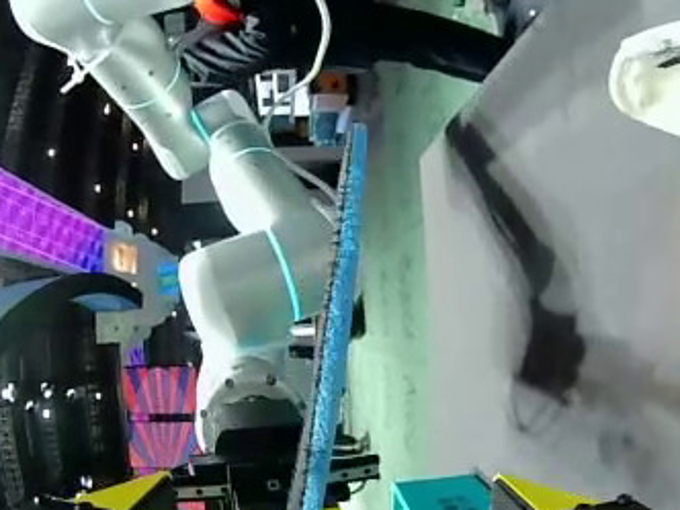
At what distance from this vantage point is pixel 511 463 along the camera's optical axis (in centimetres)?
50.8

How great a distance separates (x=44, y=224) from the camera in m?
4.417

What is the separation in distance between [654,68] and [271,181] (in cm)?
40.1

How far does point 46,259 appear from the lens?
176.82 inches

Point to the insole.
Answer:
[324,431]

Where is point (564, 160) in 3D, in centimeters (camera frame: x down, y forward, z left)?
(-10.9, 41.5, -23.7)

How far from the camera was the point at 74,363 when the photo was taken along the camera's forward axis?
5.230m

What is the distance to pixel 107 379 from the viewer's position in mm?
5895

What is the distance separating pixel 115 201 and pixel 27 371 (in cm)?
311.2

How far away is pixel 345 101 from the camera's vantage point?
6049 mm

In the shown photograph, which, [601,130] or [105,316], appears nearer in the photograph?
[601,130]

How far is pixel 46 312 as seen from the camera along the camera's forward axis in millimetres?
4445

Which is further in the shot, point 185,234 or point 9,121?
point 185,234

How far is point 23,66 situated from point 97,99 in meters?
1.687

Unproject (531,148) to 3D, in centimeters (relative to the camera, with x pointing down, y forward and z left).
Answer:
(-13.7, 48.2, -22.9)

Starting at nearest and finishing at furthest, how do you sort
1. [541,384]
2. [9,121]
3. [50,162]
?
1. [541,384]
2. [9,121]
3. [50,162]

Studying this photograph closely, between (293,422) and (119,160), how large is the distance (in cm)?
736.0

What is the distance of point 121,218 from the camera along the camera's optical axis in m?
6.463
